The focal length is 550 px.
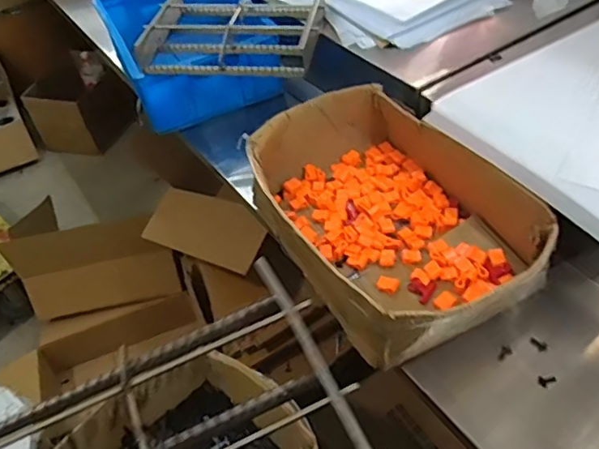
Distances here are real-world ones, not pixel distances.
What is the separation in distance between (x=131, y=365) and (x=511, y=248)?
557 mm

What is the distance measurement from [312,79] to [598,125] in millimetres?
627

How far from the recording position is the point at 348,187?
93.9 cm

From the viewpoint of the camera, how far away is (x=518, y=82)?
2.712ft

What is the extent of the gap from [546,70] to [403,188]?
0.916ft

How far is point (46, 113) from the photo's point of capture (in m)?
2.33

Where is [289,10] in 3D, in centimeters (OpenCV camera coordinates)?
(-2.0, -45.3, 116.3)

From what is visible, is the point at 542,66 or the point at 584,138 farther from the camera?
the point at 542,66

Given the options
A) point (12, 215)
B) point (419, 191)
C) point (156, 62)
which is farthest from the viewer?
point (12, 215)

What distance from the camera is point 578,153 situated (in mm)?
748

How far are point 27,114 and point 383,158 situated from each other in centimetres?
194.7

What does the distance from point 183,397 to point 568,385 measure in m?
0.63

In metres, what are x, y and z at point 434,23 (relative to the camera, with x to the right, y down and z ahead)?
(0.247, -0.368, 1.003)

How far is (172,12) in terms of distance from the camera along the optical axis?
1137 mm

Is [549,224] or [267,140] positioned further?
[267,140]

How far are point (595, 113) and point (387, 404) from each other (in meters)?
0.82

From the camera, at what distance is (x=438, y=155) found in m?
0.86

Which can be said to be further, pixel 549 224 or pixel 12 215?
pixel 12 215

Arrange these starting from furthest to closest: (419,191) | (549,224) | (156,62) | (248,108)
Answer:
1. (248,108)
2. (156,62)
3. (419,191)
4. (549,224)

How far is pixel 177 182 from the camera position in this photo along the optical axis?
4.668 ft

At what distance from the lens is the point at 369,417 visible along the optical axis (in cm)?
130.4

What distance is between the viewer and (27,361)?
1.51 m

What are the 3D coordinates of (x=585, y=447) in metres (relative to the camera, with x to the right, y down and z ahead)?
(0.329, 0.257, 0.630)
